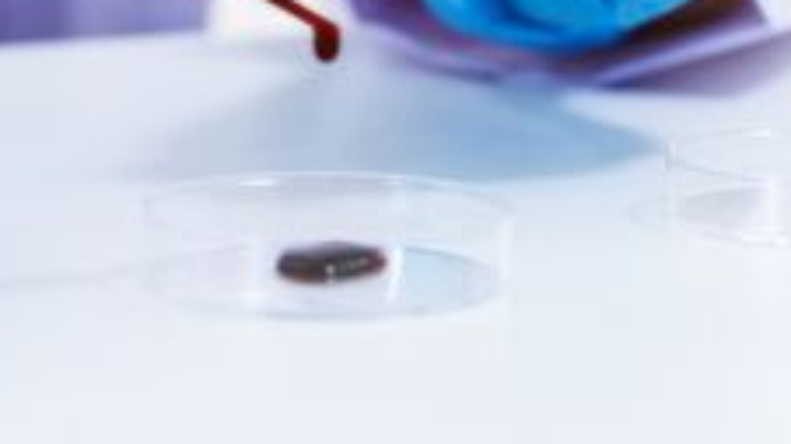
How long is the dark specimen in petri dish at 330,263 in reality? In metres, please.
0.018 m
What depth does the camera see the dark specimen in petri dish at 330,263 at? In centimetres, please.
56.5 cm
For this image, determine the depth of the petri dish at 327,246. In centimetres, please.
57.4 cm
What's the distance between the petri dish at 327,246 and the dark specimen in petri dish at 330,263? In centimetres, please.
0.9 cm
